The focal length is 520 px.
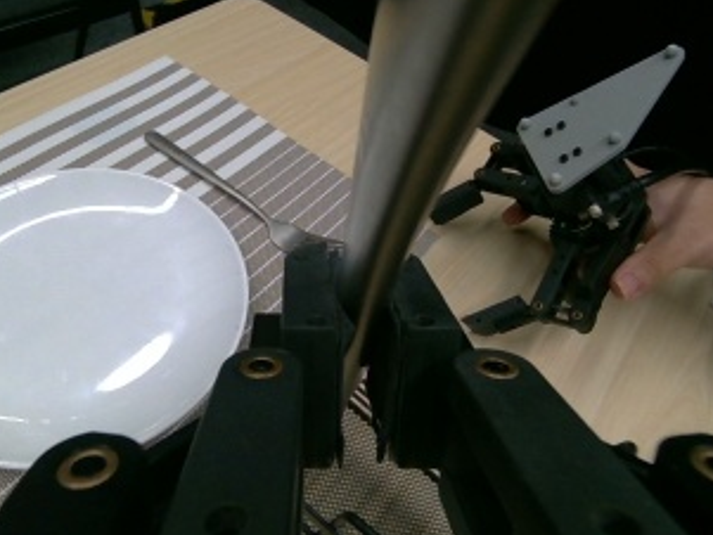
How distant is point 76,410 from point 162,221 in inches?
5.29

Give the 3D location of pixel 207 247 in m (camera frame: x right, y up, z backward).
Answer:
(-0.098, 0.013, -0.329)

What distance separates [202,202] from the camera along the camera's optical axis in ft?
1.121

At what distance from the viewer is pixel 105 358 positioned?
0.279m

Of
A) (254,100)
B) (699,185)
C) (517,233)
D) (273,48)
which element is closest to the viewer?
(699,185)

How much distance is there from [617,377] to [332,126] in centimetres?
28.7

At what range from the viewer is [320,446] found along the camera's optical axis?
82 millimetres

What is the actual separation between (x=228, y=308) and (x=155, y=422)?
0.255 feet

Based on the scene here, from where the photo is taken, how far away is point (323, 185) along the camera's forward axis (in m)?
0.401

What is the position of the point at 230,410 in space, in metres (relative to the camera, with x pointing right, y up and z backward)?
(-0.015, -0.018, -0.062)

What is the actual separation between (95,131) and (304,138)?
0.166 meters

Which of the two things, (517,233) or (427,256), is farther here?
(517,233)

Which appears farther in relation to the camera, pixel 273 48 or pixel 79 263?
pixel 273 48

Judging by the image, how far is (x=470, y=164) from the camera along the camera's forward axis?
1.488 feet

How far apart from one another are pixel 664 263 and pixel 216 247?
26.9 centimetres

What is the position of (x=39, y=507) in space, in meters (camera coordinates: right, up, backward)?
(-0.033, -0.025, -0.050)

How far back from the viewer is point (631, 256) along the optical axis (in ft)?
1.047

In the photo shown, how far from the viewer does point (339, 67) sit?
1.633 feet

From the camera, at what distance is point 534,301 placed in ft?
1.045

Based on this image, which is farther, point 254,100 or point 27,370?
point 254,100

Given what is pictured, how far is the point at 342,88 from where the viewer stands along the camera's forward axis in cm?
48.0

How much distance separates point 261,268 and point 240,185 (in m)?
0.077

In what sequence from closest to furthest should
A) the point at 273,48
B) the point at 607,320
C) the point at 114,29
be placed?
the point at 607,320
the point at 273,48
the point at 114,29
